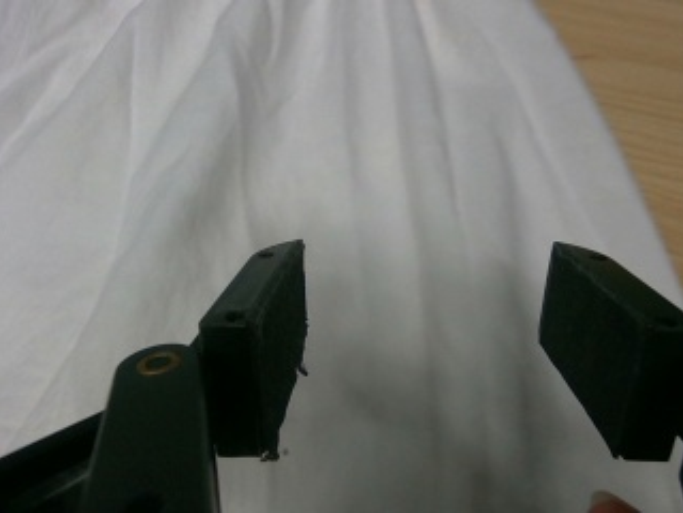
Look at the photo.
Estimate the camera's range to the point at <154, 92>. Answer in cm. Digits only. 18.9
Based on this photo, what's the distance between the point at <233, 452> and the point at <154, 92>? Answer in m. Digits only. 0.160
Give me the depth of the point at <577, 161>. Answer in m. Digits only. 0.162
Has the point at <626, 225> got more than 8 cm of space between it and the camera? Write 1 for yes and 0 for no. 1
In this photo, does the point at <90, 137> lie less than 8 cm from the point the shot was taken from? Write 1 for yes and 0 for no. 0
